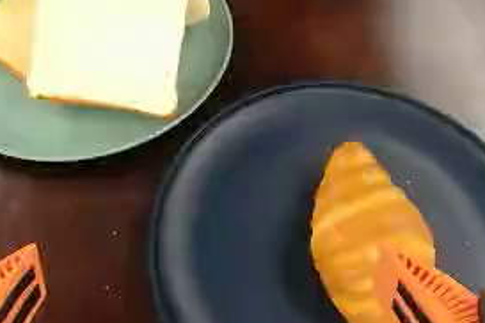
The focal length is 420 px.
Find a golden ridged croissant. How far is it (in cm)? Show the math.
Position in the image: (363, 210)
Opposite edges: (329, 293), (425, 224)
Apparent span = √((425 - 329)² + (293 - 224)²) = 118 px
Actual span ≈ 6.9 cm
Depth = focal length · actual span / apparent span = 420 · 6.9 / 118 = 24.6 cm
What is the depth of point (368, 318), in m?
0.233
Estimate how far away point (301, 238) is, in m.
0.285
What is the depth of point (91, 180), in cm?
31.2
